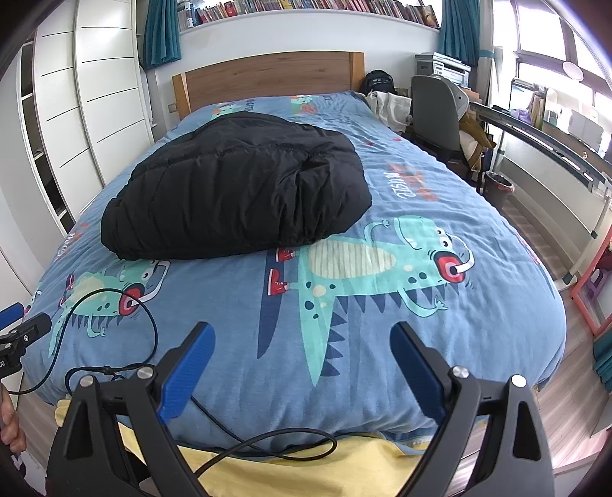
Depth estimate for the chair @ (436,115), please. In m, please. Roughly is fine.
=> 1.01m
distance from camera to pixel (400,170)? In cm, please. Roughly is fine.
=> 59cm
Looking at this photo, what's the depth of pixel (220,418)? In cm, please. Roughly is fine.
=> 21cm
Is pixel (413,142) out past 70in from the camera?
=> no
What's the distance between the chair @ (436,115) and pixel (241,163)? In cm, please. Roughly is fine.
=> 130cm
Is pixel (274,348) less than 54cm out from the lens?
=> yes
